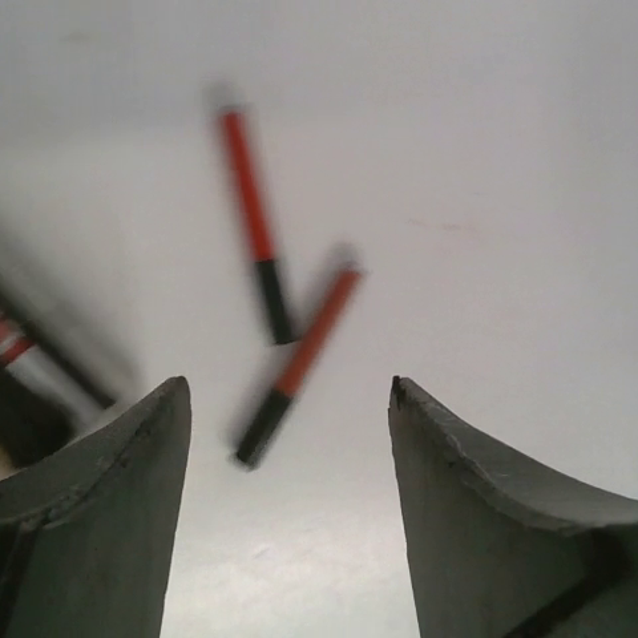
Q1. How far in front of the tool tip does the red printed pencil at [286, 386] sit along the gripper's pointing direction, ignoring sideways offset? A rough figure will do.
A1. 6 cm

